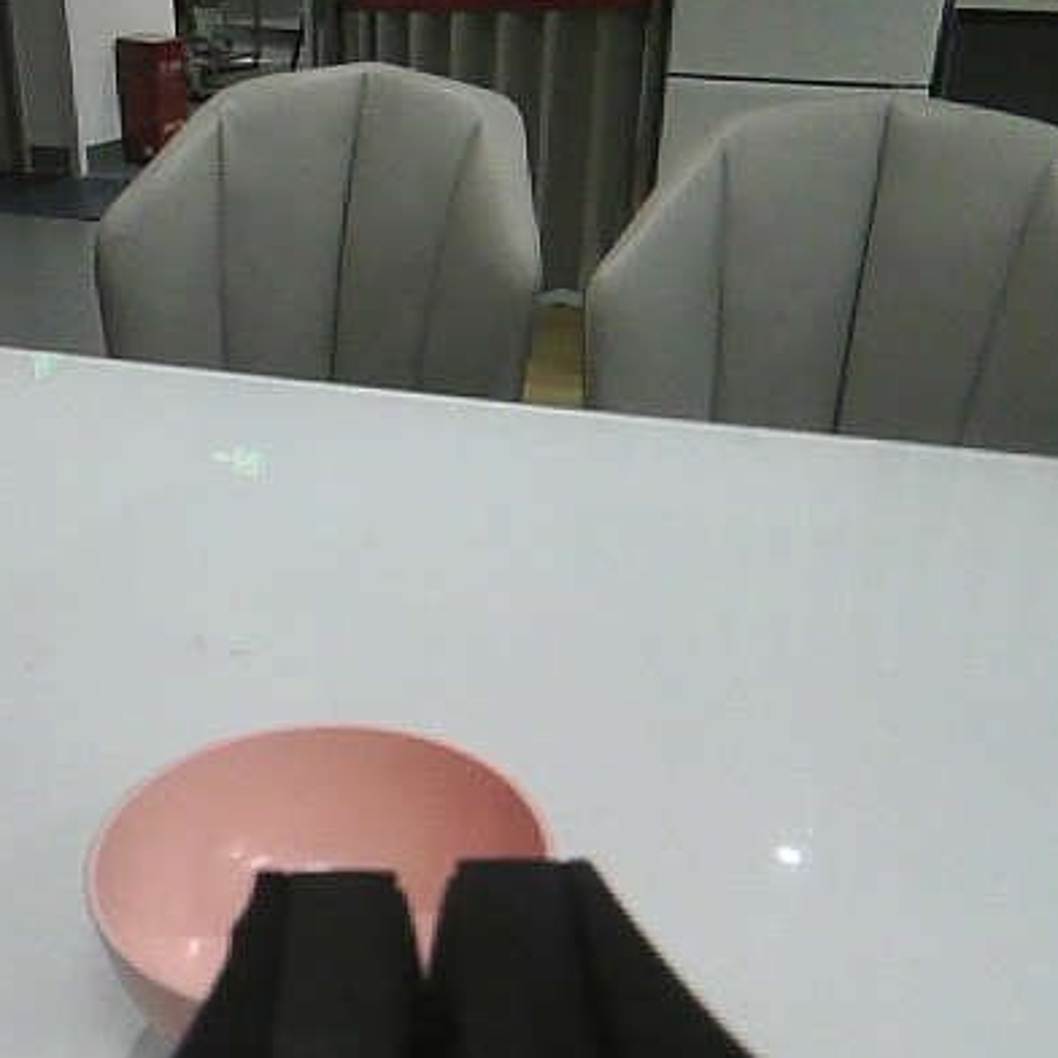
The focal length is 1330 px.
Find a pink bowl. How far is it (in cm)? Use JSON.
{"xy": [309, 797], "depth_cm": 43.8}
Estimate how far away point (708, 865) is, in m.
0.476
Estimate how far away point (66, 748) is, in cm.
53.5
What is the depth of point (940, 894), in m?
0.464
